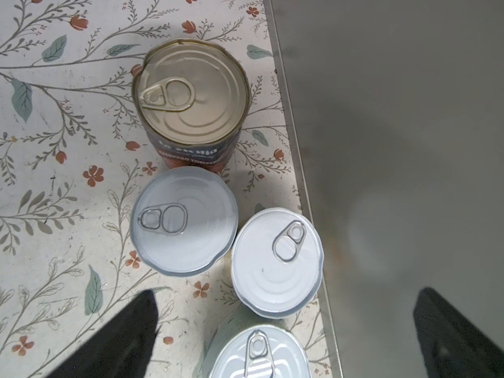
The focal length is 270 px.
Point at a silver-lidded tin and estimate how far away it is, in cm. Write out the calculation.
Position in the image: (185, 210)
Endpoints: (131, 221), (237, 221)
Span in pixels = 237 − 131 = 106 px
Actual span ≈ 7.5 cm
Distance = focal length × actual span / span in pixels = 270 × 7.5 / 106 = 19.1 cm
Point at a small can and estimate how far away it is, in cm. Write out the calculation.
Position in the image: (190, 86)
Endpoints: (133, 97), (247, 111)
Span in pixels = √((247 − 133)² + (111 − 97)²) = 115 px
Actual span ≈ 7.2 cm
Distance = focal length × actual span / span in pixels = 270 × 7.2 / 115 = 16.9 cm
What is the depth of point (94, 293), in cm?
22.3
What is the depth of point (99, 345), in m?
0.069
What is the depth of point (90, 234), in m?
0.233
